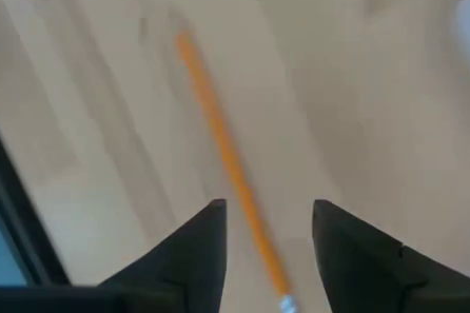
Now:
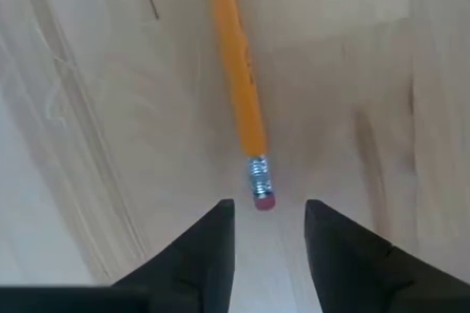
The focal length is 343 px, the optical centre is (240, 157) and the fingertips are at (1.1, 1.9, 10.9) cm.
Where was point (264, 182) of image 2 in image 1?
[293, 310]
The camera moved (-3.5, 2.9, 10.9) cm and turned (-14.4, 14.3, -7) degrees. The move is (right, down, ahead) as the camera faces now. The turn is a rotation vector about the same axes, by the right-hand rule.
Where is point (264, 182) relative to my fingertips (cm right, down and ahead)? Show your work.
Same point in image 1: (293, 310)
Lens distortion: small
Without the rotation = (293, 310) rotated by (14.4, -14.3, 7) degrees = (193, 215)
Disparity in x = 193 − 264 = -71 px
Pixels from centre = 193 − 240 = -47 px
Depth = (focal length × move right − pixels from centre × move ahead) ÷ disparity = (343 × (-3.5) − (-47) × 10.9) ÷ (-71) = (-1200.5 − (-512.3)) ÷ (-71) = -688.2 ÷ (-71) = 9.7 cm
Right of the camera = (x − centre x) × depth ÷ focal length = (264 − 240) × 9.7 ÷ 343 = 0.7 cm
Down from the camera = (y − centre y) × depth ÷ focal length = (182 − 157) × 9.7 ÷ 343 = 0.7 cm
Offset = (right, down, depth) − fingertips = (0.7, 0.7, 9.7) − (1.1, 1.9, 10.9) = (-0.4, -1.2, -1.2) cm
Would the fingertips close on that exact spot? maybe
